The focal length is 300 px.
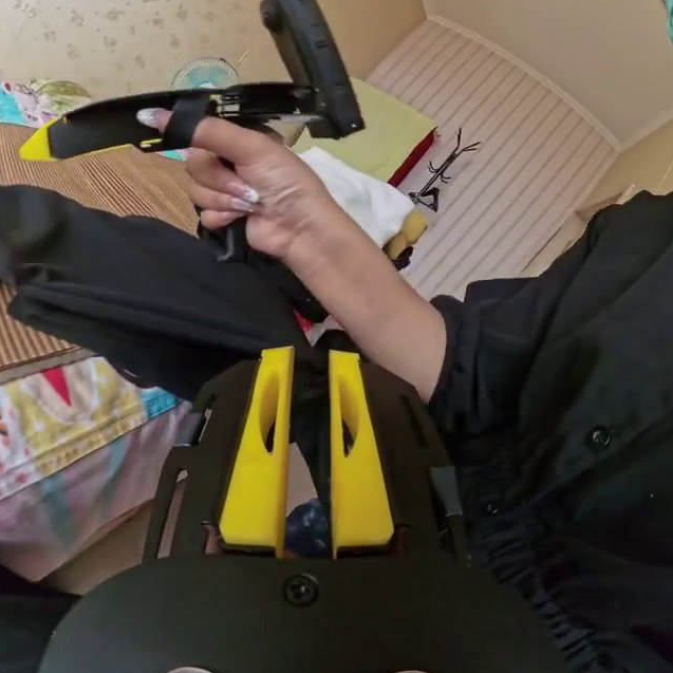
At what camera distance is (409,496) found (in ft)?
0.223

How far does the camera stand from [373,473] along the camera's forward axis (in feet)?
0.240

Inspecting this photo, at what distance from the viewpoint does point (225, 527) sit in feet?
0.185

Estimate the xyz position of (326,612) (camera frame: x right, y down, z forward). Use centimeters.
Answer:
(-0.1, 4.9, 3.9)

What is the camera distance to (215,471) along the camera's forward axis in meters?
0.068

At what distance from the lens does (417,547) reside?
5.6cm

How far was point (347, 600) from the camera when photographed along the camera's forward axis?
0.041m

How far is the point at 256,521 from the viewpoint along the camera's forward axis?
5.9cm

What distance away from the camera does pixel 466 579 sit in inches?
1.74

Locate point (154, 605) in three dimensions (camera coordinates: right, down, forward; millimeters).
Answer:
(-33, 49, 34)

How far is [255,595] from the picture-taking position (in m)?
0.040

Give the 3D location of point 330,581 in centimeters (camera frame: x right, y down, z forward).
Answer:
(0.0, 4.5, 4.4)
